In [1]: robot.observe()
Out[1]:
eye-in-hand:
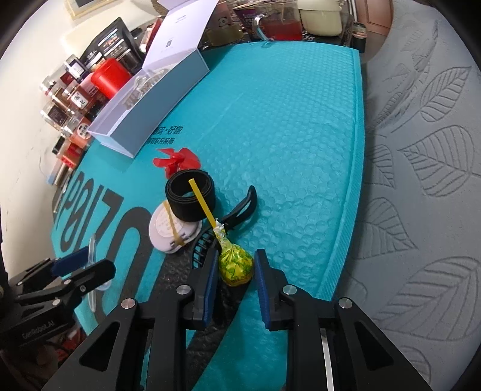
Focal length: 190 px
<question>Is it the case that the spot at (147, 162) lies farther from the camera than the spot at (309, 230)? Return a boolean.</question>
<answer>true</answer>
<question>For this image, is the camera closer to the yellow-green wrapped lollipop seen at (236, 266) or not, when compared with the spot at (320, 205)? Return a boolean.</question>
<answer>true</answer>
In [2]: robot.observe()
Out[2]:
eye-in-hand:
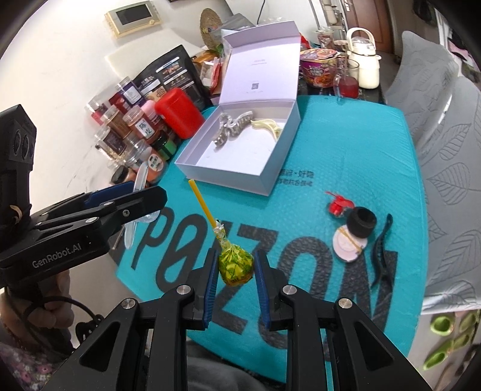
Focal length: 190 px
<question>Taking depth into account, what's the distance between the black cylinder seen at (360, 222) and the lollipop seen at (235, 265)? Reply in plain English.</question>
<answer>From the black cylinder seen at (360, 222) to the lollipop seen at (235, 265) it is 19.5 cm.</answer>
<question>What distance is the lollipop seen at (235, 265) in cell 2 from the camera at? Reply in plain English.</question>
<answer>The distance from the camera to the lollipop seen at (235, 265) in cell 2 is 10.8 cm.</answer>
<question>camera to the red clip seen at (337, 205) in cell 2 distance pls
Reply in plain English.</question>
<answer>Along the camera's viewing axis, the red clip seen at (337, 205) in cell 2 is 25.0 cm out.</answer>
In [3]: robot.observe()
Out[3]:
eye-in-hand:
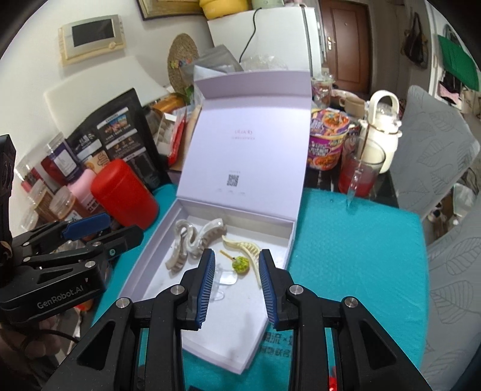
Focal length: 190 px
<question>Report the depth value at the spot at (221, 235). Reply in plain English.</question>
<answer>The depth of the spot at (221, 235) is 32.9 cm.</answer>
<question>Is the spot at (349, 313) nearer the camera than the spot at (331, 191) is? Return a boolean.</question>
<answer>true</answer>
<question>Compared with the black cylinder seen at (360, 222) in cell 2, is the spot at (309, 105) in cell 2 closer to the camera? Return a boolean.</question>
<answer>false</answer>
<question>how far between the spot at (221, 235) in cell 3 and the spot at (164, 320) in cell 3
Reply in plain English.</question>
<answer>Taking depth into account, the spot at (221, 235) in cell 3 and the spot at (164, 320) in cell 3 are 27.5 cm apart.</answer>
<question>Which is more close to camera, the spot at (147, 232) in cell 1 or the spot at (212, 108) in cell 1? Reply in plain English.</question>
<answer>Looking at the spot at (147, 232) in cell 1 and the spot at (212, 108) in cell 1, what sits nearer the lens is the spot at (147, 232) in cell 1.</answer>
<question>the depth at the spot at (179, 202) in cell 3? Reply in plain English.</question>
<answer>The camera is separated from the spot at (179, 202) in cell 3 by 34.8 cm.</answer>
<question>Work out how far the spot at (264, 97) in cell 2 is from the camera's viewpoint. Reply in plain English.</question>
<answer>Measured from the camera, the spot at (264, 97) in cell 2 is 38.9 cm away.</answer>
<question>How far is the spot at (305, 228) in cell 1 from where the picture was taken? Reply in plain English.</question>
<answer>In camera coordinates, the spot at (305, 228) in cell 1 has a depth of 13.0 cm.</answer>
